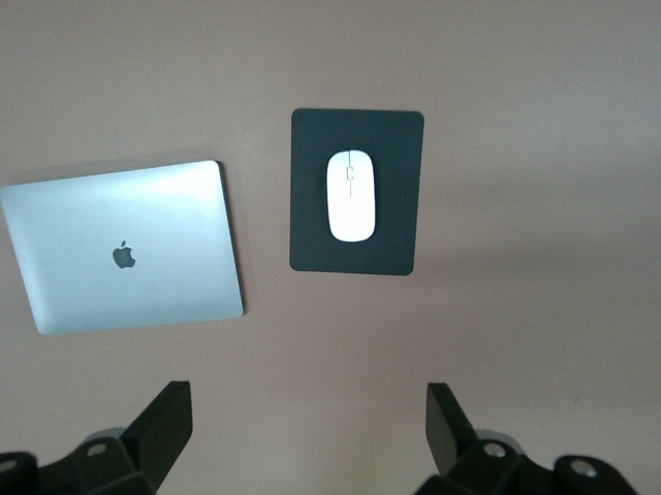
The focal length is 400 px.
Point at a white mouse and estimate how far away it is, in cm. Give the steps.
Location: (349, 175)
Endpoints: (348, 150), (353, 241)
Size in the image = sqrt((353 - 348)^2 + (241 - 150)^2) = 91 px
Actual size ≈ 11.2 cm
Distance = focal length * actual size / size in the image = 400 * 11.2 / 91 = 49.2 cm
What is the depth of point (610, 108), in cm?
48.1
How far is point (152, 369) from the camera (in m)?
0.582
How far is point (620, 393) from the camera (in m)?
0.556
